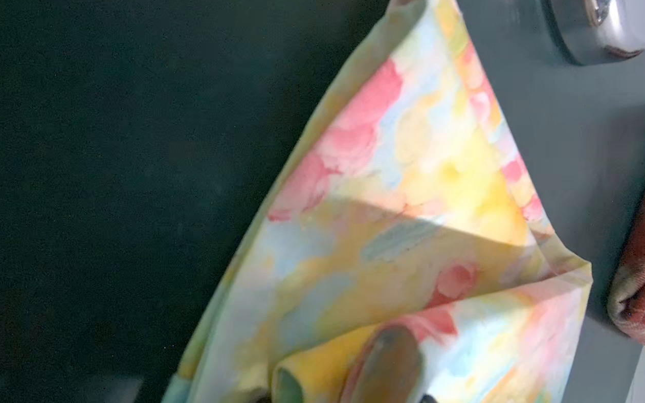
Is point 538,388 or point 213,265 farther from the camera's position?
point 538,388

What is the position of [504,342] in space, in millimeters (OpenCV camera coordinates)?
(59, 43, 105)

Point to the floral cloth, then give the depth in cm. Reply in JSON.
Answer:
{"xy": [416, 193], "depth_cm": 9.9}

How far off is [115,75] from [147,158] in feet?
0.05

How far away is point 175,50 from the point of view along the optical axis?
6.9cm

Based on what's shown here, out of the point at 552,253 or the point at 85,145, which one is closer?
the point at 85,145

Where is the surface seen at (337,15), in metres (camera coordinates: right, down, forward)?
(0.004, -0.043, 0.088)

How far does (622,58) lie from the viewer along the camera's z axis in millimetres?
157

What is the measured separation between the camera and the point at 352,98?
0.08m

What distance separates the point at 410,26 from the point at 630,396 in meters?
0.69

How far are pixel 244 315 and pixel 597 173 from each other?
0.802ft

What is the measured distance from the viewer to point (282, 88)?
0.08 m

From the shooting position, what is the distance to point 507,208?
12.4 cm

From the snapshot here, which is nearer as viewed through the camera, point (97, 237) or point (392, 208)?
point (97, 237)

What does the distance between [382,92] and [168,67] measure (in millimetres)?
47

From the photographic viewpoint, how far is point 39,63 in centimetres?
5.9

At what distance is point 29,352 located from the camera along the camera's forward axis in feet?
0.21

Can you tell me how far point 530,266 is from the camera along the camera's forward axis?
0.14m
